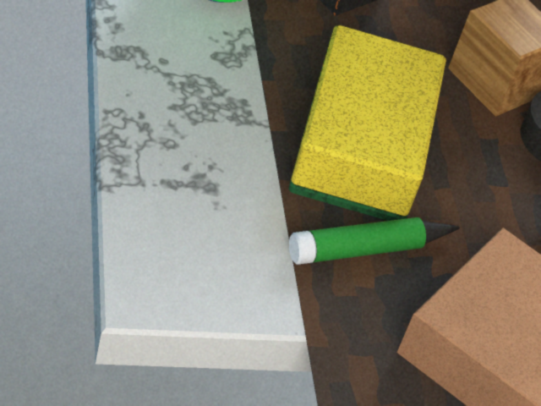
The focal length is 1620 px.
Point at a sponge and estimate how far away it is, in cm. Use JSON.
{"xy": [369, 125], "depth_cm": 84.2}
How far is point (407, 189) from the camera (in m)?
0.831
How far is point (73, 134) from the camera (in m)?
2.122
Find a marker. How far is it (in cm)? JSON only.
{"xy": [364, 239], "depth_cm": 82.1}
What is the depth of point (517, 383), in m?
0.755
